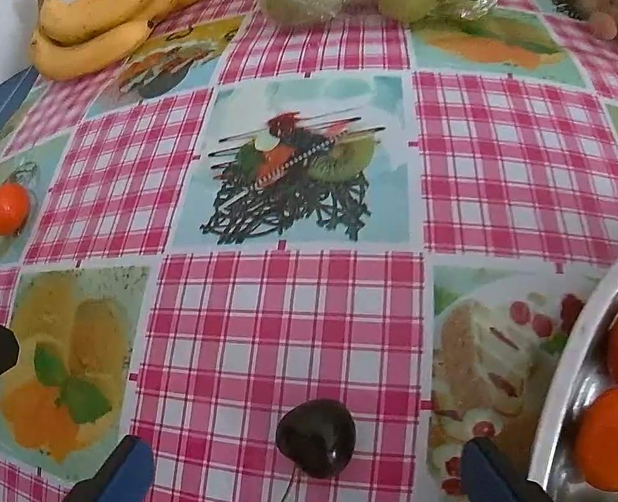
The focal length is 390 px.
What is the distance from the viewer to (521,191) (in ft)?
0.548

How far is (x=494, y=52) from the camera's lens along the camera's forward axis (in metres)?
0.216

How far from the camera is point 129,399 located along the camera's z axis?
0.508 feet

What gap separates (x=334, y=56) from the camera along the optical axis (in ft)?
0.767

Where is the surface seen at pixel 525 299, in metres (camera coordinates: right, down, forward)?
(0.090, 0.016, 0.142)

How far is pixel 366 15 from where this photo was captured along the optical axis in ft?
0.812

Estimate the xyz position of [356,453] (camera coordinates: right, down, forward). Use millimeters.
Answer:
(18, 74, 129)

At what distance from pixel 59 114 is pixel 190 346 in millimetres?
287

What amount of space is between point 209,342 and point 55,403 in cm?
9.9

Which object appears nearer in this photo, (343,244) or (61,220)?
(343,244)

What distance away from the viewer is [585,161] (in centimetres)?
16.8

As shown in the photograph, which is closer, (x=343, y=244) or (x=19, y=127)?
(x=343, y=244)

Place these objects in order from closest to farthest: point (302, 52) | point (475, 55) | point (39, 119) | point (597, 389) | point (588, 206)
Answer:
point (597, 389)
point (588, 206)
point (475, 55)
point (302, 52)
point (39, 119)

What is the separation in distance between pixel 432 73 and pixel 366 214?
113 mm

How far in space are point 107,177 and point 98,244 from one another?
5.3 cm

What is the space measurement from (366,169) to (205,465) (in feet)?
0.501

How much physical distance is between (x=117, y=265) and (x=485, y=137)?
20.5 centimetres

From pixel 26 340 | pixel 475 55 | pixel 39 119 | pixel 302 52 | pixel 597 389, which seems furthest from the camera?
pixel 39 119

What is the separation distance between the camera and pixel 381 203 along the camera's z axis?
17.6cm

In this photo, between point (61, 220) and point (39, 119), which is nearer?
point (61, 220)

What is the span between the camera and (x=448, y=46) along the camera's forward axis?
0.224m

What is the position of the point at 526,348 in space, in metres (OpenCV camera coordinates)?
(0.087, 0.035, 0.133)

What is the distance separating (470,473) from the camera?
0.090m
